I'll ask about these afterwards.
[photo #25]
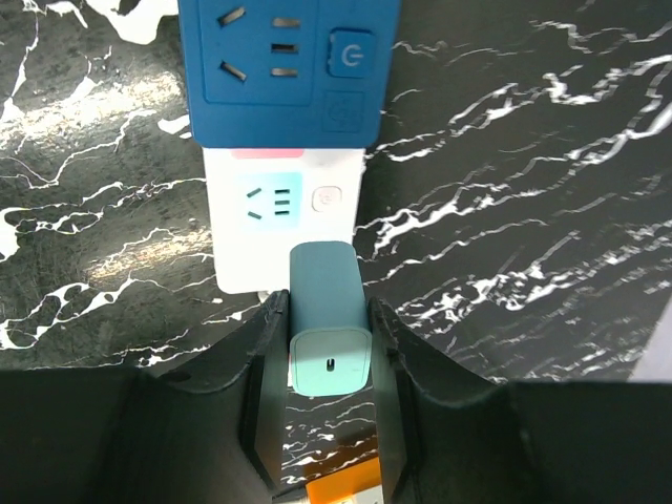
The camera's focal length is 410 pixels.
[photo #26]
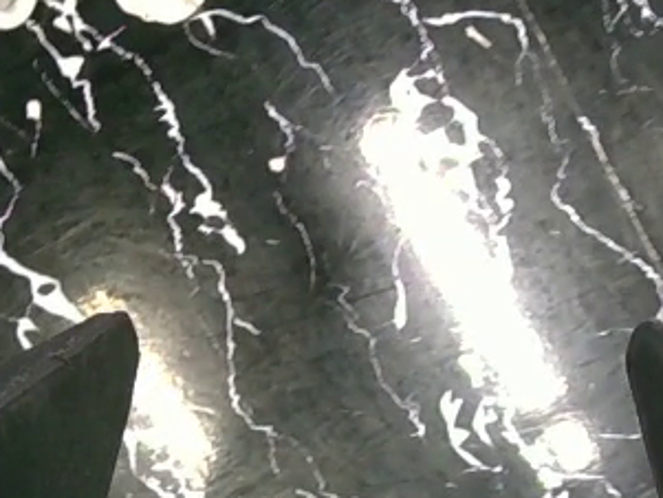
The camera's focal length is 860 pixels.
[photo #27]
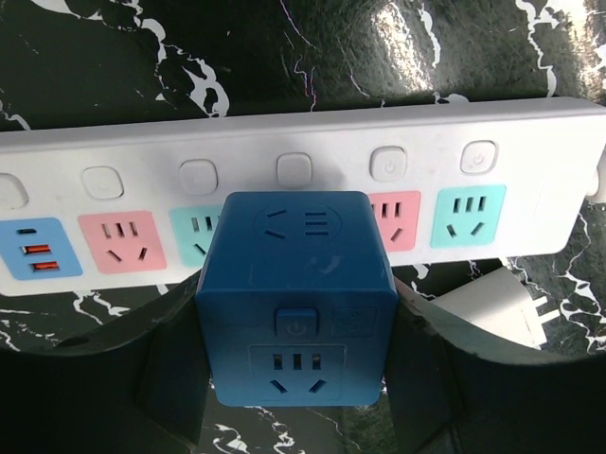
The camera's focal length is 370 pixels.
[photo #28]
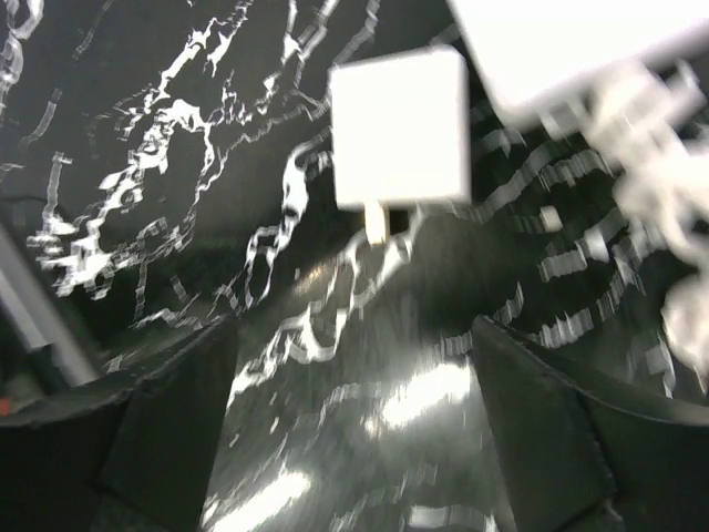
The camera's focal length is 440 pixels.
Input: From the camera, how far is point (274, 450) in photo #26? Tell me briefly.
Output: Approximately 33.8 cm.
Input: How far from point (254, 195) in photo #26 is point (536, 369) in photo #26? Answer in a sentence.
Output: They're about 13.2 cm apart.
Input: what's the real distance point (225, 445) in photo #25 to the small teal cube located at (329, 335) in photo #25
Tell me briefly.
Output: Around 6.9 cm, point to point.
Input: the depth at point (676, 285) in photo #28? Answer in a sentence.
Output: I'd say 17.0 cm.
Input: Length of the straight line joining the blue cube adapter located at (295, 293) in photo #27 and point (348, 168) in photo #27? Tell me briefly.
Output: Close to 7.7 cm.
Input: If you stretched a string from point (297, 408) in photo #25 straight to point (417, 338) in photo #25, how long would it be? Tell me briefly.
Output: roughly 31.6 cm
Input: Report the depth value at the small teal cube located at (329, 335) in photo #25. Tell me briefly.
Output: Roughly 13.1 cm.
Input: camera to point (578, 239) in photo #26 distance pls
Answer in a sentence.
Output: The depth is 33.7 cm.
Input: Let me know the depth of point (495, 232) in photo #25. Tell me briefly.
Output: Looks like 31.3 cm.
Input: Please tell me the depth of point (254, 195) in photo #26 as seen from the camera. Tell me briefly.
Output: Around 32.7 cm.
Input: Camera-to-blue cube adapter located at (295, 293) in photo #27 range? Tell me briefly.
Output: About 10.5 cm.
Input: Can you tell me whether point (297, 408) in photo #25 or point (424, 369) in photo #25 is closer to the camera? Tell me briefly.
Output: Going with point (424, 369) in photo #25.
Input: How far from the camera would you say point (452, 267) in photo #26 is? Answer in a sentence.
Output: That's 33.5 cm.
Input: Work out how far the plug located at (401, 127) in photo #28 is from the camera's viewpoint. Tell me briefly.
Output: Roughly 17.0 cm.
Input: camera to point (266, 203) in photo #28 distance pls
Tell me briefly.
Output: Roughly 22.8 cm.
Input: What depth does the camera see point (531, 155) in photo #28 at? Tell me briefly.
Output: 18.3 cm from the camera.
